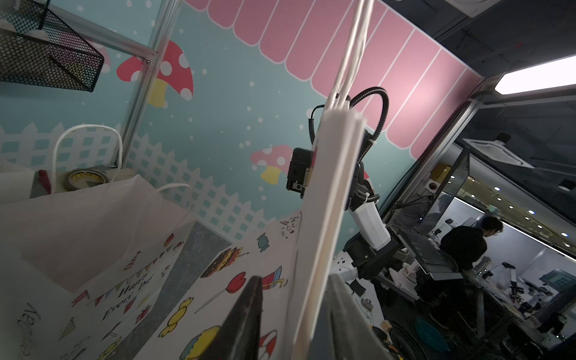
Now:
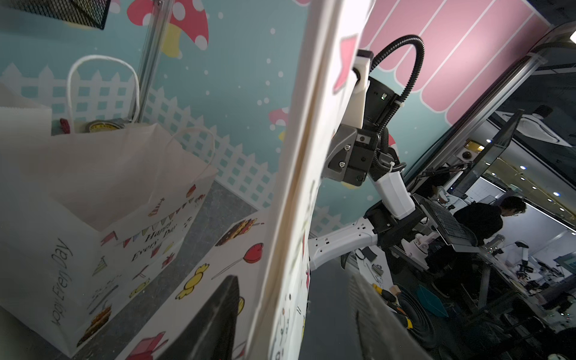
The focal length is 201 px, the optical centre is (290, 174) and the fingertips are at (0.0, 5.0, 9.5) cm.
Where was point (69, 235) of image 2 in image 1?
[39, 298]
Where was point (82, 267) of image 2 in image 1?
[49, 331]
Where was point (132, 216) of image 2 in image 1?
[106, 273]
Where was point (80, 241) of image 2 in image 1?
[50, 303]
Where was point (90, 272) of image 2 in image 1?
[57, 336]
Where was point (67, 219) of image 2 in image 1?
[39, 282]
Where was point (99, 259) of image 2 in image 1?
[68, 321]
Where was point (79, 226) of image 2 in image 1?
[51, 289]
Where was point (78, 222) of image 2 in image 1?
[50, 284]
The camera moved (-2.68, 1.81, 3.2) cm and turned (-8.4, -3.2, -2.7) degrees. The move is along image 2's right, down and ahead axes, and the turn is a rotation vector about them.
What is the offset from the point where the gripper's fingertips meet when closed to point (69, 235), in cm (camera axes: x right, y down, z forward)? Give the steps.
In image 1: (39, 298)
Lens distortion: small, but non-square pixels can throw off triangulation
Depth: about 20.3 cm
Right of the camera: about -22.4 cm
Down from the camera: about 5.8 cm
Offset = (right, down, depth) - fingertips = (-22.4, 5.8, 20.3) - (0.0, 5.0, 9.5) = (-22.4, 0.8, 10.8) cm
Between the fingers? no
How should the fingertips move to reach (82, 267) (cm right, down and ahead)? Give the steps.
In image 1: (49, 331)
Lens distortion: small
With the camera's turn undone = (49, 331) rotated by (8.4, 3.2, 2.7) degrees = (88, 272)
Disparity in x = 88 - 82 = 6 px, too small to triangulate
Depth: about 21.9 cm
Right of the camera: about -22.8 cm
Down from the camera: about 9.5 cm
Offset = (right, down, depth) - fingertips = (-22.8, 9.5, 21.9) - (0.0, 5.0, 9.5) = (-22.8, 4.5, 12.4) cm
Between the fingers? no
